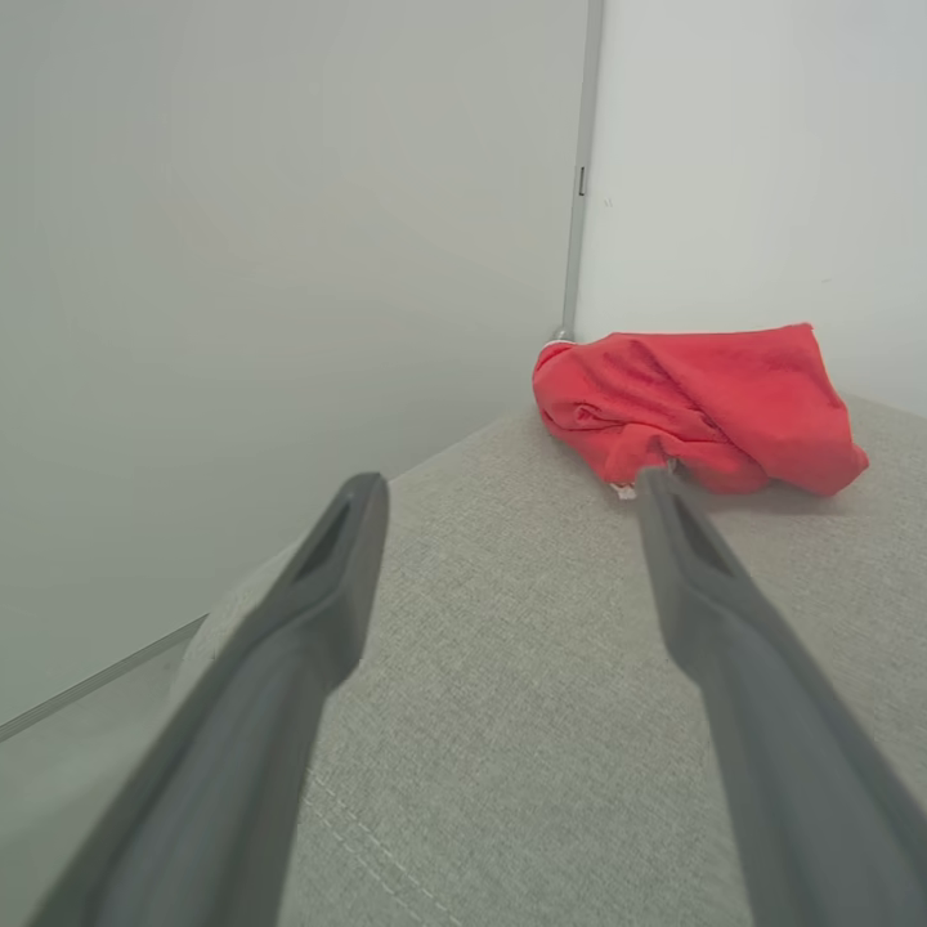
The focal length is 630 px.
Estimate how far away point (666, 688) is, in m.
0.261
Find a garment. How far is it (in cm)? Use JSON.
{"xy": [706, 407], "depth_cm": 33.2}
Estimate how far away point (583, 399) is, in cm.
36.0
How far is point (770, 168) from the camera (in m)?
0.701
